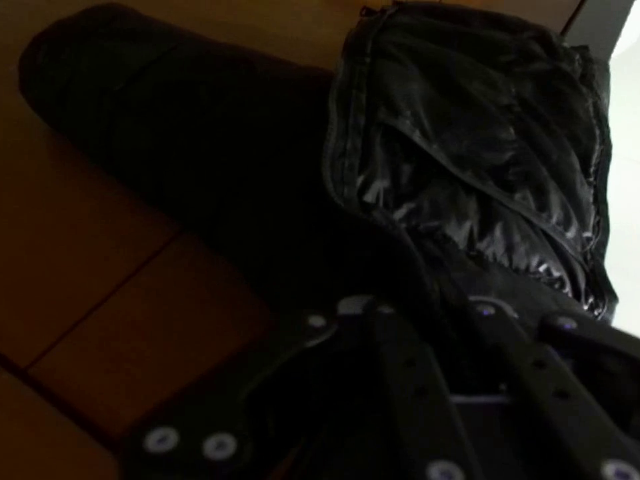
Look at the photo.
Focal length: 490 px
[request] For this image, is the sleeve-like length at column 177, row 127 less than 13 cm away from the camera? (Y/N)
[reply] N.
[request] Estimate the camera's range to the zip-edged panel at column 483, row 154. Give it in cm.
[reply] ~21.3 cm.
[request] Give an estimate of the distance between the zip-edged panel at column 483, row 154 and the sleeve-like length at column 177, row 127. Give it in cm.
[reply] ~14.4 cm.
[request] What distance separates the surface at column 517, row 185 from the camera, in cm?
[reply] ~20.8 cm.
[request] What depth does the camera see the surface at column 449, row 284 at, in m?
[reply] ~0.151 m.
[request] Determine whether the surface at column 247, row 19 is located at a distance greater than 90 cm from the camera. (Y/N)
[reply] N.
